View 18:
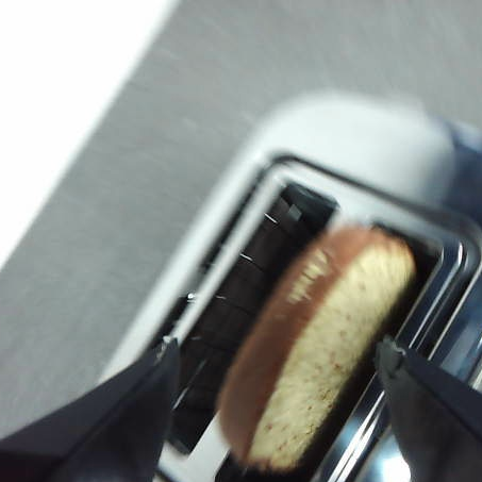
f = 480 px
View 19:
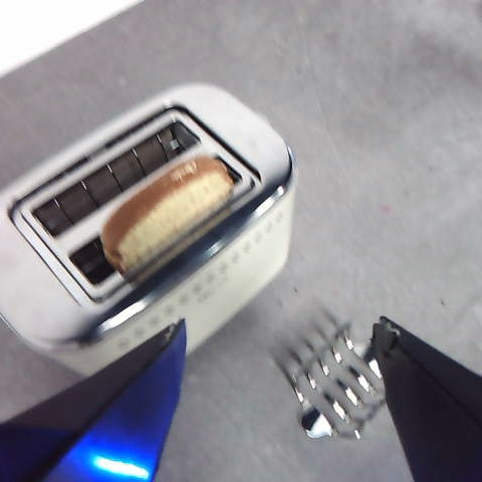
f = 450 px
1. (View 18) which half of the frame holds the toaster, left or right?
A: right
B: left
A: right
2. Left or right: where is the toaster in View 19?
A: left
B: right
A: left
